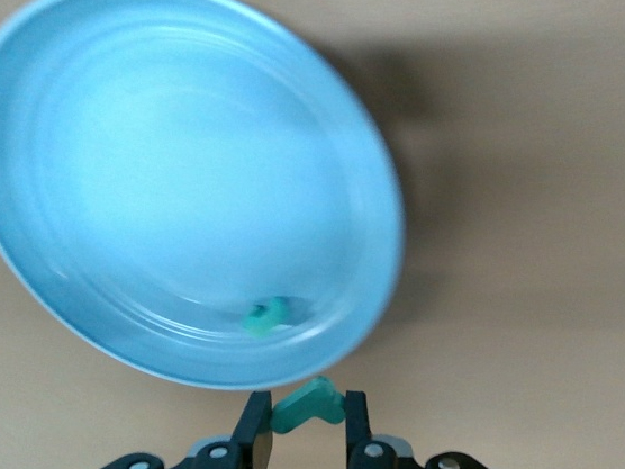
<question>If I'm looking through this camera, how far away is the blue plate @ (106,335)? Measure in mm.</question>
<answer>244</answer>
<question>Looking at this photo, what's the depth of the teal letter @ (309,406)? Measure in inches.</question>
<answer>5.7</answer>
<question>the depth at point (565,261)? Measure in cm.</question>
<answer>20.0</answer>
